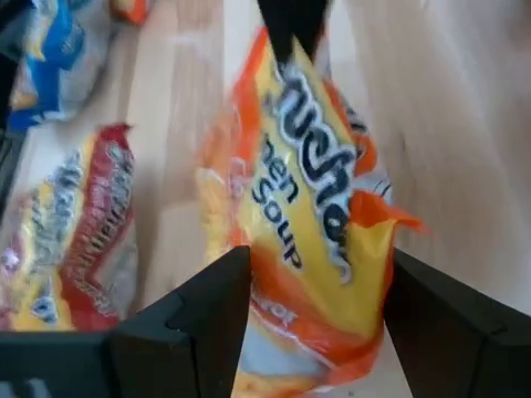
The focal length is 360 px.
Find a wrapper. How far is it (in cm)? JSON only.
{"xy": [68, 282], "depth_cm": 15.6}
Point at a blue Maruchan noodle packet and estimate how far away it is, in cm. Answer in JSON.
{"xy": [62, 62], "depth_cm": 26.7}
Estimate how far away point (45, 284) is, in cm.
15.6
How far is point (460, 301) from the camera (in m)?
0.070
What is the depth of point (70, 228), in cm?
16.9
